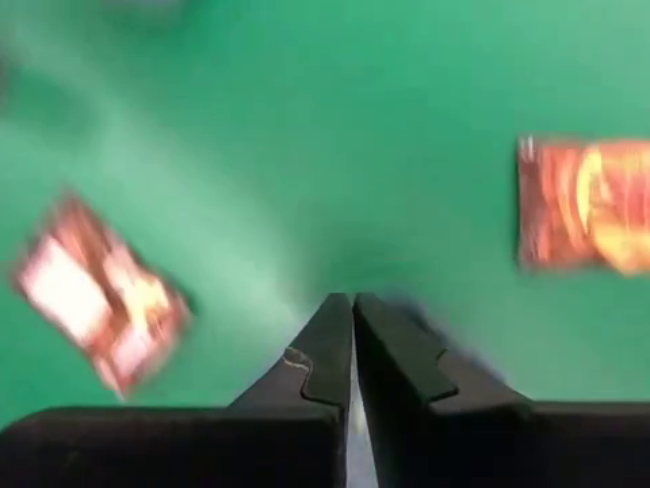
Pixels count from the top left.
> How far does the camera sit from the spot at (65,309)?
about 28.7 cm
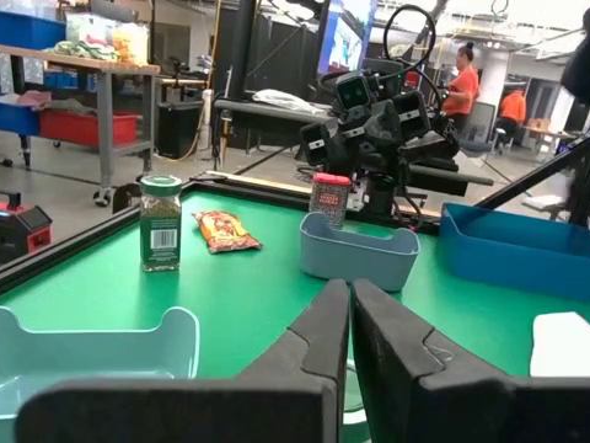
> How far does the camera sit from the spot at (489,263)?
about 55.3 cm
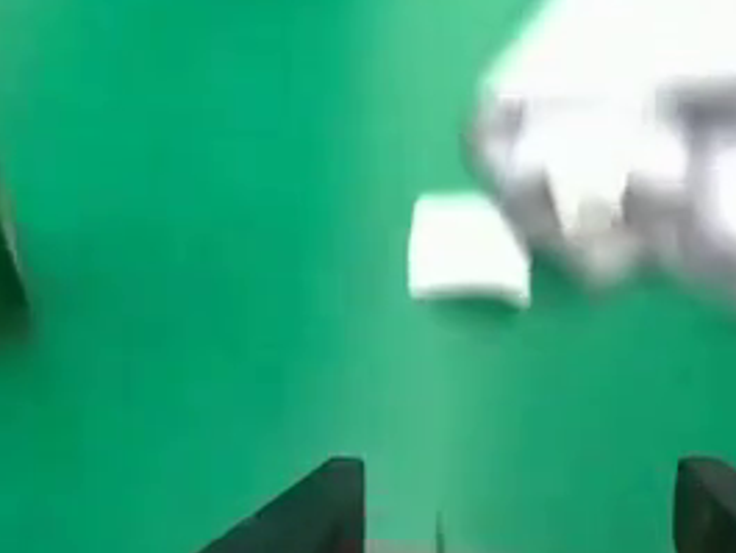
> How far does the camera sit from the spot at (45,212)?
about 35.3 cm
